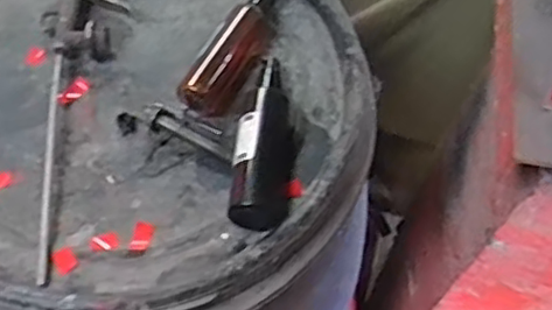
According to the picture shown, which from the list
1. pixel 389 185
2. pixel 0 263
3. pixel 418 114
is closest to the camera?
pixel 0 263

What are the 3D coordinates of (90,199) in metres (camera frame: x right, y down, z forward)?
(-0.144, 0.035, 0.556)

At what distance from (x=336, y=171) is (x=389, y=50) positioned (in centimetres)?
37.0

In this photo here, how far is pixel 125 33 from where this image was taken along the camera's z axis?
0.636m

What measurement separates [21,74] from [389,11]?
0.407 meters

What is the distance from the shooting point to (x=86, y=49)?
1.969 feet

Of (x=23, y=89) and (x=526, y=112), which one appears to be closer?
(x=526, y=112)

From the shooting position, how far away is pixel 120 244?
527mm

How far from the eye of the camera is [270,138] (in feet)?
1.782

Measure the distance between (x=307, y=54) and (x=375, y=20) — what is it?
9.06 inches

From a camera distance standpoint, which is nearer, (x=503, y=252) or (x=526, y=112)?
(x=526, y=112)

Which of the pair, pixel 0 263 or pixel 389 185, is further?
pixel 389 185

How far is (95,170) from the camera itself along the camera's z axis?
56.6 cm

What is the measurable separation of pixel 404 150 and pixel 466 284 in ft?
1.111

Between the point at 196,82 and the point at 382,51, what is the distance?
0.364 metres

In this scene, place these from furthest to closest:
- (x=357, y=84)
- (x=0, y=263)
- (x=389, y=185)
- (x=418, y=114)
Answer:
(x=389, y=185) > (x=418, y=114) > (x=357, y=84) > (x=0, y=263)

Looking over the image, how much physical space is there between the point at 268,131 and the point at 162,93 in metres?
0.108

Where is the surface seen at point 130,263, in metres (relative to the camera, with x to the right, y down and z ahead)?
(-0.106, 0.079, 0.522)

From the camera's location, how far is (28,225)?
0.534m

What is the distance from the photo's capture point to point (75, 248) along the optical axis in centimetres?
52.0

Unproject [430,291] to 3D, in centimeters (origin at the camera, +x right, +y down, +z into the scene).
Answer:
(17.1, 15.2, 80.3)

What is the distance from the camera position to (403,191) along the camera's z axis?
42.66 inches

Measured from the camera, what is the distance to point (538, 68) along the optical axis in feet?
1.795
